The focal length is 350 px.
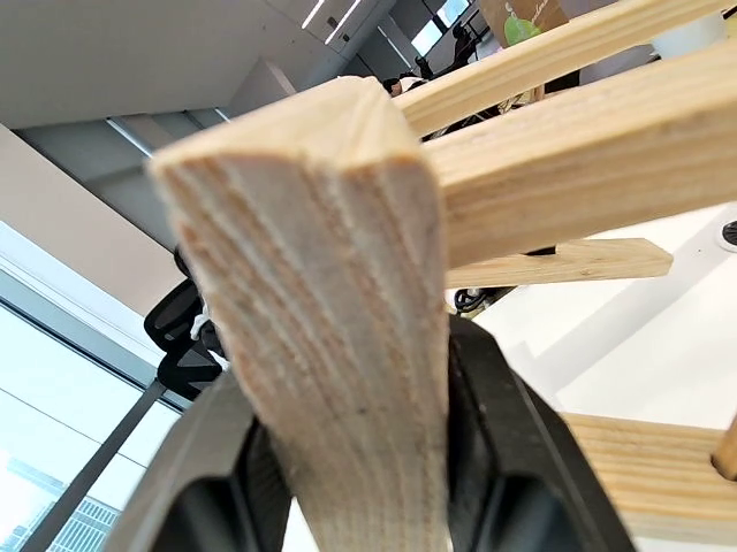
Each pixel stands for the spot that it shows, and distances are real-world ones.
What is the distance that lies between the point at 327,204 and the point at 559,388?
0.33 m

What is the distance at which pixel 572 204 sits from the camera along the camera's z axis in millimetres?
59

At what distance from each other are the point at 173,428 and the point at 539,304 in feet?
1.32

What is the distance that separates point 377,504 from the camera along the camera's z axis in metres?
0.07

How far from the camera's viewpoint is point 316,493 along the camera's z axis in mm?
68

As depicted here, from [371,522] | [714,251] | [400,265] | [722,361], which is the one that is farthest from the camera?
[714,251]

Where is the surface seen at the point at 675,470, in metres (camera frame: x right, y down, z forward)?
(0.094, 0.053, 0.106)

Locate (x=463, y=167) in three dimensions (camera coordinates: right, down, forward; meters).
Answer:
(0.017, -0.023, 0.061)

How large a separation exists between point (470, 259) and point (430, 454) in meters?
0.04

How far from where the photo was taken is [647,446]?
113mm

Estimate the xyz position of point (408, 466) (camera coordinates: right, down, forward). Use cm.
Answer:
(0.7, 3.1, 6.4)

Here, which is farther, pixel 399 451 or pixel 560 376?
pixel 560 376

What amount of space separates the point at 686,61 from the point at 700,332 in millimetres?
266

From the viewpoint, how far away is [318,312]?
0.06m

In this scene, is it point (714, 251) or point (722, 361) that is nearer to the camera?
point (722, 361)

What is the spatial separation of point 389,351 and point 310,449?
0.96 inches

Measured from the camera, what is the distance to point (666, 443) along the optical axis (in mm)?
113

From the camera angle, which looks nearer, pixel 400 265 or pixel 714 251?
pixel 400 265

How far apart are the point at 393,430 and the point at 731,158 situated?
0.07 m

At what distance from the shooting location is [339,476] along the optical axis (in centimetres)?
6.6

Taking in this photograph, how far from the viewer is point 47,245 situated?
141.0 cm

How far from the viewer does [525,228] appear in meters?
0.06

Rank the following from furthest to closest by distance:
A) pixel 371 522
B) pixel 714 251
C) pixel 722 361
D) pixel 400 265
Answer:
pixel 714 251
pixel 722 361
pixel 371 522
pixel 400 265
